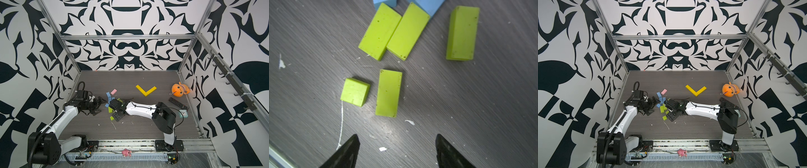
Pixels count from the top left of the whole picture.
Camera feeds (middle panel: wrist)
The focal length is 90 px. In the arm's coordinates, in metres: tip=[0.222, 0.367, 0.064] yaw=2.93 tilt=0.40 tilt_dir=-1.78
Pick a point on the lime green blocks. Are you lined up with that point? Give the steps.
Lime green blocks: at (388, 93)
Going straight down, the gripper lands at: (399, 117)
Offset right in the image ≈ -0.015 m
Offset up in the image ≈ 0.038 m
Image right, in the arm's axes = (cos(yaw), sin(yaw)) = (cos(2.93), sin(2.93)) = (-0.978, 0.210)
Image up, in the arm's axes = (-sin(yaw), cos(yaw)) = (-0.210, -0.978)
Move = offset right * image right + offset up * image up = -0.015 * (-0.978, 0.210) + 0.038 * (-0.210, -0.978) = (0.007, -0.040) m
Goal = tip + move = (0.222, 0.367) + (0.007, -0.040) = (0.229, 0.327) m
Length of the move = sqrt(0.007^2 + (-0.040)^2) = 0.041 m
Lined up (within 0.02 m)? 0.041 >= 0.02, so no
